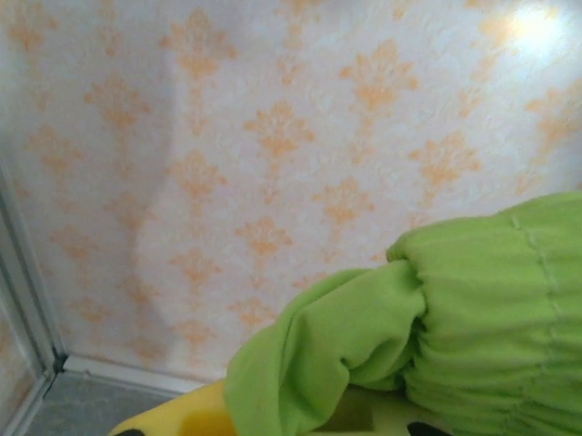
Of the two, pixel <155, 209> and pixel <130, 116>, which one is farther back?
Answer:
Pixel <155, 209>
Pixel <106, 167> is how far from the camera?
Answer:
~40.6 centimeters
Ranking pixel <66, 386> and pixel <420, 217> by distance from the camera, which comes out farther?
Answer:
Pixel <66, 386>
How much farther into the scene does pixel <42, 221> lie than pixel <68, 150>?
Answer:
~6.4 centimeters
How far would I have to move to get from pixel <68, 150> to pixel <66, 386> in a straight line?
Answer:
~35.5 centimeters
